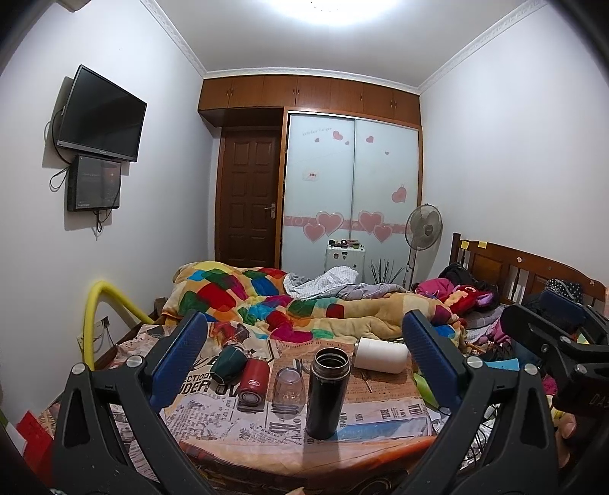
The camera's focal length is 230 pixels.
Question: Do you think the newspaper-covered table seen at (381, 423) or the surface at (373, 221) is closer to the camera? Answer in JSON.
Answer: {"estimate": "newspaper-covered table seen at (381, 423)"}

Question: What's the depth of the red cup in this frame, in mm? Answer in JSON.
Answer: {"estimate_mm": 421}

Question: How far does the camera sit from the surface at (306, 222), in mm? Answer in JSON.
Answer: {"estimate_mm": 2433}

